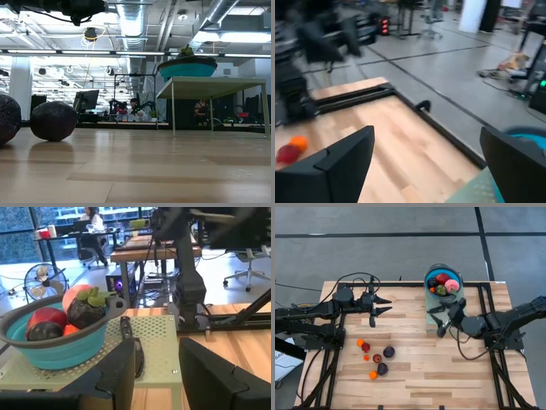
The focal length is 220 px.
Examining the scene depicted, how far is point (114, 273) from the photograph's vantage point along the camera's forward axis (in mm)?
2548

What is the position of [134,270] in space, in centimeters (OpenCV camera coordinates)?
(-0.6, -45.0, 261.3)

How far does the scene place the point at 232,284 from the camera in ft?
10.174

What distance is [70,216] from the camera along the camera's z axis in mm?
4271

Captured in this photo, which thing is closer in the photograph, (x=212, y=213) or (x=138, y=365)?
(x=212, y=213)

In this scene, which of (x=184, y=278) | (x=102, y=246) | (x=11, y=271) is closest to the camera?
(x=184, y=278)

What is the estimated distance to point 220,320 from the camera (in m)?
0.699

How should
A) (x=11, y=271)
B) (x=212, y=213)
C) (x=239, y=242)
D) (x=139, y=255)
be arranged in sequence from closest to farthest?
(x=239, y=242) < (x=212, y=213) < (x=139, y=255) < (x=11, y=271)

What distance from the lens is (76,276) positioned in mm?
4093

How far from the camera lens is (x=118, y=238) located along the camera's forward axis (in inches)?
157.48

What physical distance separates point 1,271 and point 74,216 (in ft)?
6.204

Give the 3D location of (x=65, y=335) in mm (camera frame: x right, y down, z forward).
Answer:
(-99, 39, 322)

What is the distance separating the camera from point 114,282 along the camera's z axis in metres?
2.524

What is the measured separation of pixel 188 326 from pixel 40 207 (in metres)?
4.538

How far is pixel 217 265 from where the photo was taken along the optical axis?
12.961 feet

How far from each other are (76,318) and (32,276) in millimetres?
3202

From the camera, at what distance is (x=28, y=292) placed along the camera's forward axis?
10.052ft

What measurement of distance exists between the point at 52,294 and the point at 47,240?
138.3 centimetres

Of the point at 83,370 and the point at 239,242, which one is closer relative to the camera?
the point at 239,242

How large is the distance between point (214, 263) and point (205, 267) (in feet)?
0.740

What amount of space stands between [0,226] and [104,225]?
216.3 centimetres

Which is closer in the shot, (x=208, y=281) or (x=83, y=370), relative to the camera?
(x=83, y=370)

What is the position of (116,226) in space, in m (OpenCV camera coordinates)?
(-0.354, -1.513, 4.124)
